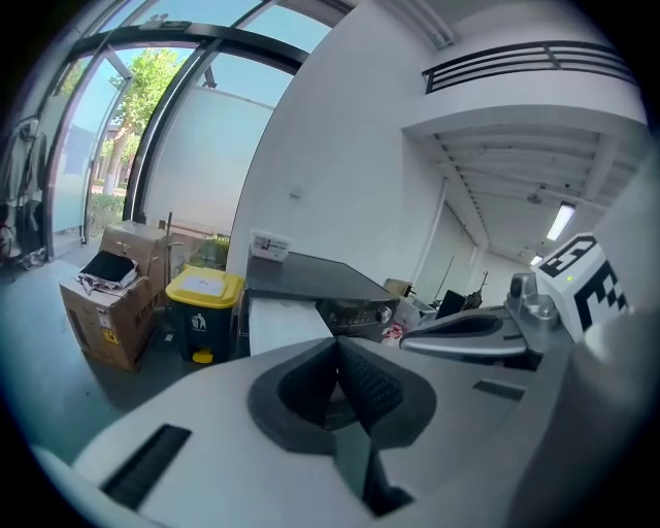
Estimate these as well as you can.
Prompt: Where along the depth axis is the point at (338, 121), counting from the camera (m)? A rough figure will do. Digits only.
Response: 1.0

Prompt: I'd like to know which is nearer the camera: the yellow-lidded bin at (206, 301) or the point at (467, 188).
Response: yellow-lidded bin at (206, 301)

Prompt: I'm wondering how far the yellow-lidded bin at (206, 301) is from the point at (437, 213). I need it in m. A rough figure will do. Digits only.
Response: 2.7

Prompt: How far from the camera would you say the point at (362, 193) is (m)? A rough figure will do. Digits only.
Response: 1.4

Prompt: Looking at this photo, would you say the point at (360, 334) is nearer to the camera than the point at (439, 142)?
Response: Yes.

